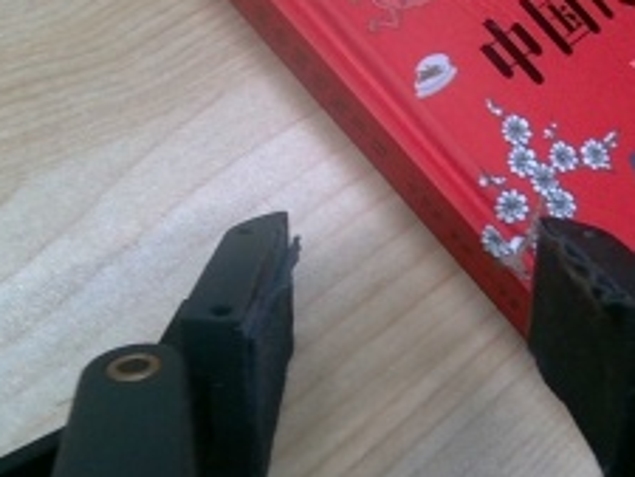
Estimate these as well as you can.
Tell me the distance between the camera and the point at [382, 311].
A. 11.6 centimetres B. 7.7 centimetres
A
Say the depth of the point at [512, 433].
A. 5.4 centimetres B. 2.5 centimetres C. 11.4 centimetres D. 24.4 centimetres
C
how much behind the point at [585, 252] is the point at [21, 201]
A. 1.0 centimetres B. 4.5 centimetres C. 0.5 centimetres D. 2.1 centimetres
D
